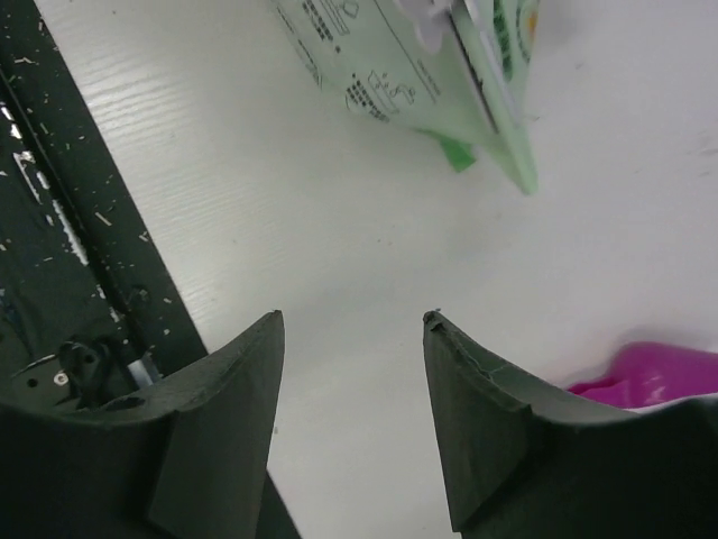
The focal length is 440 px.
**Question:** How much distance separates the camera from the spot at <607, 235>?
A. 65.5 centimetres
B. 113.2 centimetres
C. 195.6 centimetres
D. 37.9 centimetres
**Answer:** D.

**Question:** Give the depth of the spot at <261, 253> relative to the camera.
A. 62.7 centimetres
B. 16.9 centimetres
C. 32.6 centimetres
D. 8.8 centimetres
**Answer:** C.

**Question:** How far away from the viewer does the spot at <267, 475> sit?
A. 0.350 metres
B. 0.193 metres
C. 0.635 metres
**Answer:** A.

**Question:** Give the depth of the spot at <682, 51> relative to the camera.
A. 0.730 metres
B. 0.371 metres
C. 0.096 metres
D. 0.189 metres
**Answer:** B.

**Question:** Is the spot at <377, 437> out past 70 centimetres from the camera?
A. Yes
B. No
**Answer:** B.

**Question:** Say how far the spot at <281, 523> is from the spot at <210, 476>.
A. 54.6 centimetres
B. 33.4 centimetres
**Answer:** B.

